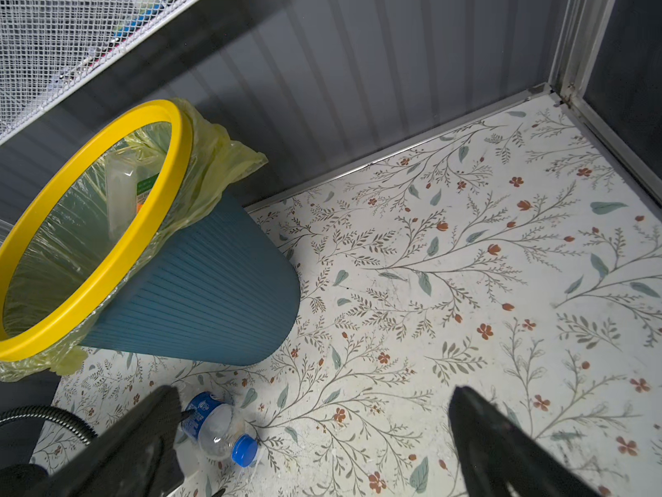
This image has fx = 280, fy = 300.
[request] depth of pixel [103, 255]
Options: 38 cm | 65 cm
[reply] 38 cm
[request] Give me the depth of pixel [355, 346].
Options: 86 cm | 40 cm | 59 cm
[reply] 40 cm
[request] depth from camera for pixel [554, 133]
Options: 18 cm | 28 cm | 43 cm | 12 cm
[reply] 43 cm
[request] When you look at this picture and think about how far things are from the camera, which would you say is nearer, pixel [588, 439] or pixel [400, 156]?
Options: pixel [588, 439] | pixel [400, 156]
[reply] pixel [588, 439]
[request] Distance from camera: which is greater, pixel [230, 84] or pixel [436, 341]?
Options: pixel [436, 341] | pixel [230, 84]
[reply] pixel [230, 84]
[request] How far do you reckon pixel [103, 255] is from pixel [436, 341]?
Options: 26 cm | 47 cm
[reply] 47 cm
